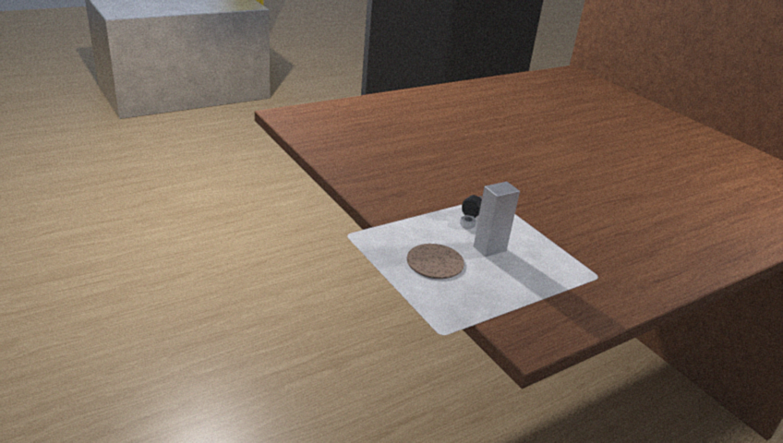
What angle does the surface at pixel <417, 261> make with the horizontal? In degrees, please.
0
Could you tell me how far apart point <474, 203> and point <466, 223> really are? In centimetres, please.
4.4
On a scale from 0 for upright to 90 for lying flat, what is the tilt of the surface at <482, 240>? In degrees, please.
0
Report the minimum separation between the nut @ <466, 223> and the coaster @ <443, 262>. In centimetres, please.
8.0
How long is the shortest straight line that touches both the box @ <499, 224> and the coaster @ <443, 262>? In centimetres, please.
4.0
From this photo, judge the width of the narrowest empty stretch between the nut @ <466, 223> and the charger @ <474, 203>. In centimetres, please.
0.8
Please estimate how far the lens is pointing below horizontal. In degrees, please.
32
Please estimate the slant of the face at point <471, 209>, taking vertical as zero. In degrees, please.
1
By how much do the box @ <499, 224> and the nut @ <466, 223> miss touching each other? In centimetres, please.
5.0
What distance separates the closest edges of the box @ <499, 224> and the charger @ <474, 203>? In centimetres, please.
7.0
